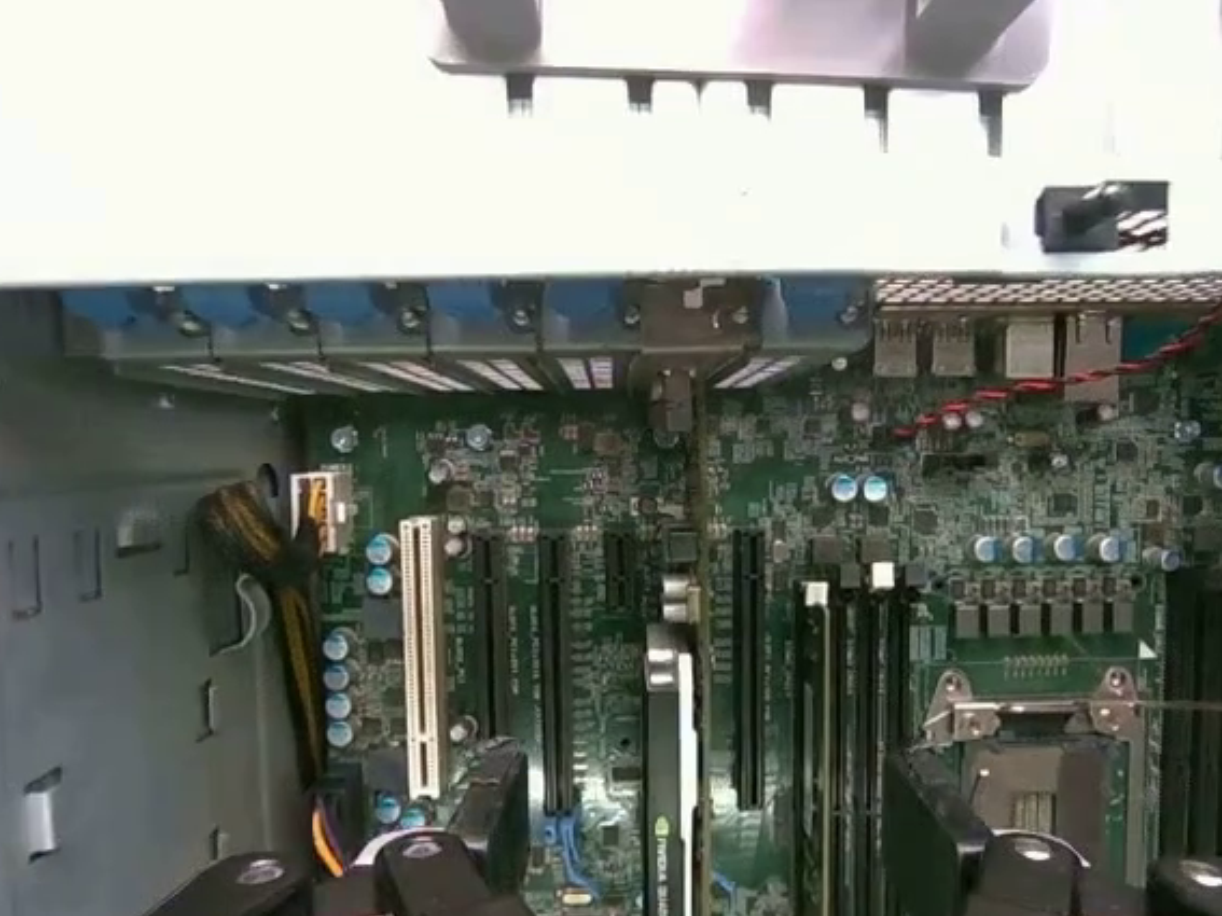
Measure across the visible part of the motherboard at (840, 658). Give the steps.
Real size ≈ 27.4 cm
Opposite edges: (327, 699), (1176, 632)
Apparent size = √((1176 - 327)² + (699 - 632)²) = 852 px
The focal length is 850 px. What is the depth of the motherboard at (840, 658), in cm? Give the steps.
Depth = focal length · real size / apparent size = 850 · 27.4 / 852 = 27.3 cm
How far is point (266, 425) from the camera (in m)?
0.245
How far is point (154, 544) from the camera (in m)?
0.187
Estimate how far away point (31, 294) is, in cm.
14.8
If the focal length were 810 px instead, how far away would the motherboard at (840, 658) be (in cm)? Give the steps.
Depth = focal length · real size / apparent size = 810 · 27.4 / 852 = 26.0 cm
